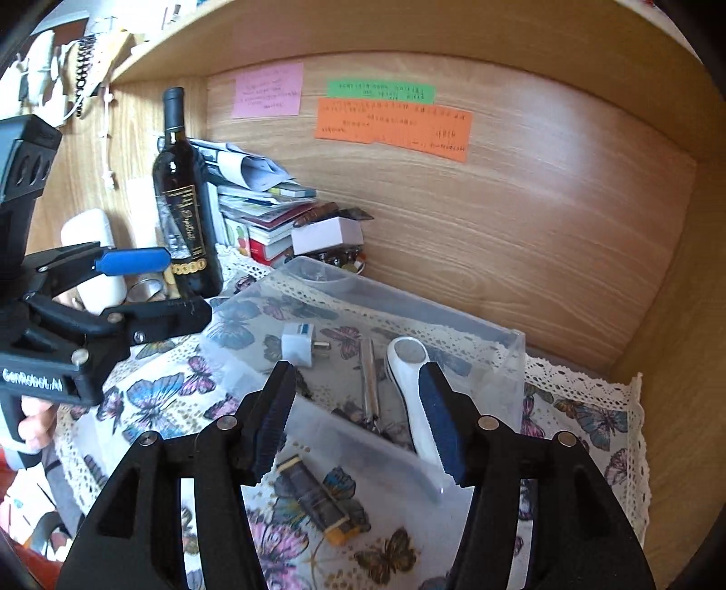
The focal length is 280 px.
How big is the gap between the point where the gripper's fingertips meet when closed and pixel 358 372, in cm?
15.1

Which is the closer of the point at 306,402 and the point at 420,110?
the point at 306,402

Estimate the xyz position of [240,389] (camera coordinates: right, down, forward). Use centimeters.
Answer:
(-10.7, 8.2, 23.2)

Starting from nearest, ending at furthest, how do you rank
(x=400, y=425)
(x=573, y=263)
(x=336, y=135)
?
(x=400, y=425) → (x=573, y=263) → (x=336, y=135)

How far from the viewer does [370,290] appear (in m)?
0.30

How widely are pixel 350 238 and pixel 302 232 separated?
61 mm

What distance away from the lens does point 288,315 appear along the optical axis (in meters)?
0.34

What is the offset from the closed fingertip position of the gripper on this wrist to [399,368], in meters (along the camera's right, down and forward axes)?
(0.037, 0.024, 0.111)

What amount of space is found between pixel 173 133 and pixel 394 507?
1.421 feet

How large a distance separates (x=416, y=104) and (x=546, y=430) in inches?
15.31

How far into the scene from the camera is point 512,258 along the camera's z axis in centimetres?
30.8

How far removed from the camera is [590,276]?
0.851ft

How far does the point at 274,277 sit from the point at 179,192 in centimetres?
15.9

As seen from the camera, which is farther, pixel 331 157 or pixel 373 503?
pixel 331 157

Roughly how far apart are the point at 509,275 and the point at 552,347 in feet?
0.44

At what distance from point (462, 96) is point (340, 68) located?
162 mm

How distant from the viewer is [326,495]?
17.0cm

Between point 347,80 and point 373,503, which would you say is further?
point 347,80

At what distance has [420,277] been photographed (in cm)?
38.3

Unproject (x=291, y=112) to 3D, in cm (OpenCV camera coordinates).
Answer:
(-9.5, -27.6, 33.6)

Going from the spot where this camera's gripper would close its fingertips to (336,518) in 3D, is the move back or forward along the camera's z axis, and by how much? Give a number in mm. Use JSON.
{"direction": "forward", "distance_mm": 25}

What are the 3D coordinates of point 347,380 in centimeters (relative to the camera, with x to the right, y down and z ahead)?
(-0.9, 7.8, 26.5)

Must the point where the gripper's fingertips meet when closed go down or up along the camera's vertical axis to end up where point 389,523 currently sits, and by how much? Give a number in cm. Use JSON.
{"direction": "down", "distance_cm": 12.5}

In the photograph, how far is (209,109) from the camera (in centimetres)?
38.6

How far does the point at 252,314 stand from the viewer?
32.2cm

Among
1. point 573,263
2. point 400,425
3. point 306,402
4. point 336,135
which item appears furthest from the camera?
point 336,135

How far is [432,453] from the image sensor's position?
0.18 m
